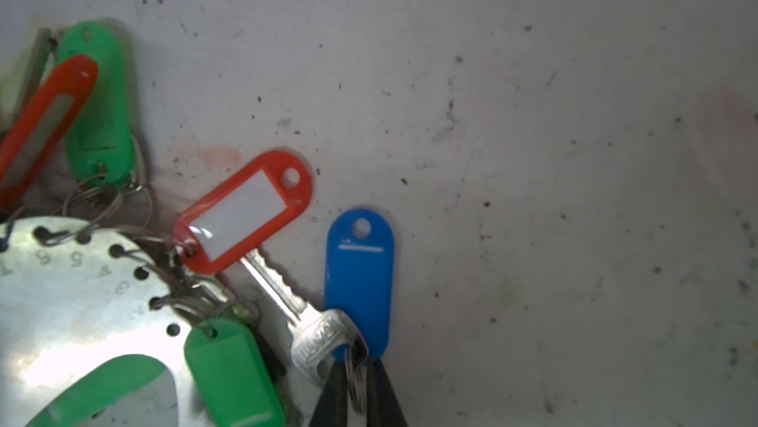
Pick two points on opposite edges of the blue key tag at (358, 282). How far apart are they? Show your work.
True size: about 2.2 cm
Edges: (325, 280), (392, 284)
Size in pixels = sqrt((392 - 325)^2 + (284 - 280)^2) = 67 px
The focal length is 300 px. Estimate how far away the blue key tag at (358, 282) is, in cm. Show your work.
Distance = focal length * true size / size in pixels = 300 * 2.2 / 67 = 9.9 cm
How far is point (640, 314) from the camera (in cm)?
10.0
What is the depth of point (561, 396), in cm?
10.2
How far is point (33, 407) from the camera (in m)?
0.092
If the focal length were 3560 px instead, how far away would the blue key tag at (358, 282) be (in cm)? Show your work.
Distance = focal length * true size / size in pixels = 3560 * 2.2 / 67 = 116.9 cm
